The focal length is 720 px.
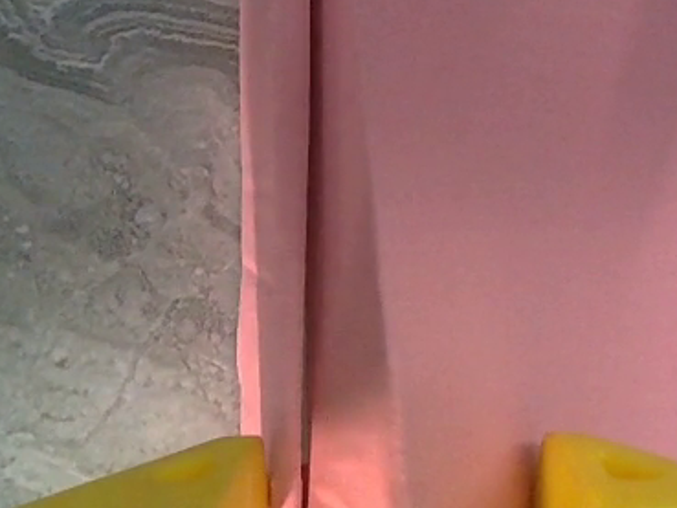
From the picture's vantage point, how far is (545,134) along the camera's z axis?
104 millimetres

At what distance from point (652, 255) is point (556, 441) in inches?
1.61

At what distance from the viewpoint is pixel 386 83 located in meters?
0.10

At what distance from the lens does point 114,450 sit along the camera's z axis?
0.12 meters

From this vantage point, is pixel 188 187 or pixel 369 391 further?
pixel 188 187

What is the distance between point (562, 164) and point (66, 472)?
0.290ft

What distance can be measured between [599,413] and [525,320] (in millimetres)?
19

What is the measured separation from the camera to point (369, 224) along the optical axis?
94 millimetres

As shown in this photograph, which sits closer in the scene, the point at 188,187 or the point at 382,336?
the point at 382,336

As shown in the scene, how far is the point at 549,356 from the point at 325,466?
35 mm

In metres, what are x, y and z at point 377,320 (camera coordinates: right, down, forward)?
(0.005, 0.008, 0.094)

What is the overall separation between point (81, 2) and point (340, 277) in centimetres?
5.7

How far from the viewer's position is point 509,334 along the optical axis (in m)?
0.10

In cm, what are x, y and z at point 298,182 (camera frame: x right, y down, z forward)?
(-0.6, -1.0, 10.2)

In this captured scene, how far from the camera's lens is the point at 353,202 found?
0.10 metres

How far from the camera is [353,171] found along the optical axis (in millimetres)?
96

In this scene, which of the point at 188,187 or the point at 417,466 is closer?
the point at 417,466

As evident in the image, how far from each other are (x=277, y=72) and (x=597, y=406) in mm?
67

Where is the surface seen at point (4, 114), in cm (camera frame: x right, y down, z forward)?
(-4.8, -2.0, 10.7)

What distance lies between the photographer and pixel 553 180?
0.10 m

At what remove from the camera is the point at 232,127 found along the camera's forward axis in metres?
0.12
